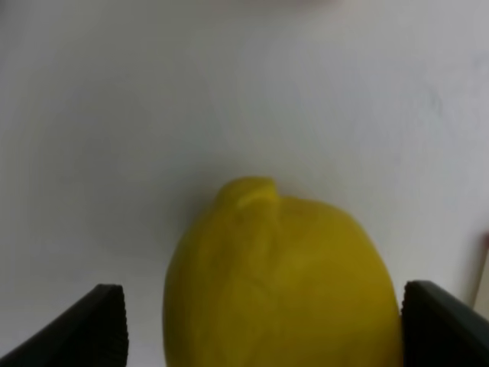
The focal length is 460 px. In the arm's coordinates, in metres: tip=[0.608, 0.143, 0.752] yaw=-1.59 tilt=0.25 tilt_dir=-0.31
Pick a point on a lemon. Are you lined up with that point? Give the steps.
Lemon: at (283, 284)
Where the gripper would land: (261, 299)
Offset right in the picture ≈ 0.002 m
Offset up in the picture ≈ 0.015 m
Picture right, in the arm's axes = (cos(yaw), sin(yaw)) = (cos(-1.59), sin(-1.59)) = (-0.019, -1.000)
Picture up, in the arm's axes = (-sin(yaw), cos(yaw)) = (1.000, -0.019)
Move = offset right * picture right + offset up * picture up = 0.002 * (-0.019, -1.000) + 0.015 * (1.000, -0.019) = (0.015, -0.002) m
Goal = tip + move = (0.608, 0.143) + (0.015, -0.002) = (0.623, 0.141) m
Distance to move = sqrt(0.015^2 + (-0.002)^2) = 0.015 m
Lined up (within 0.02 m)? 0.015 < 0.02, so yes
